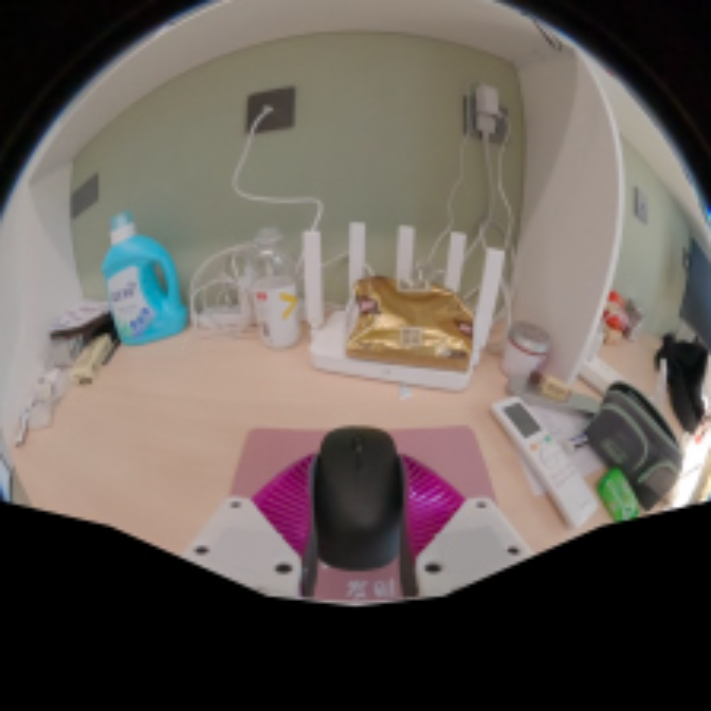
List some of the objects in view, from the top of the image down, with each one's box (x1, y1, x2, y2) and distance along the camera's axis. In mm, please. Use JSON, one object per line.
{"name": "blue detergent bottle", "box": [102, 213, 187, 346], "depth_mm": 410}
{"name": "white wifi router", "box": [305, 222, 505, 390], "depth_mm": 399}
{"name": "clear plastic bottle", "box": [251, 229, 302, 349], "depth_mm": 374}
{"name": "gold foil snack bag", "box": [346, 276, 473, 371], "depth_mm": 328}
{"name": "white remote control", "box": [492, 397, 600, 527], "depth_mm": 223}
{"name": "pink mouse pad", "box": [232, 429, 495, 603], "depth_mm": 274}

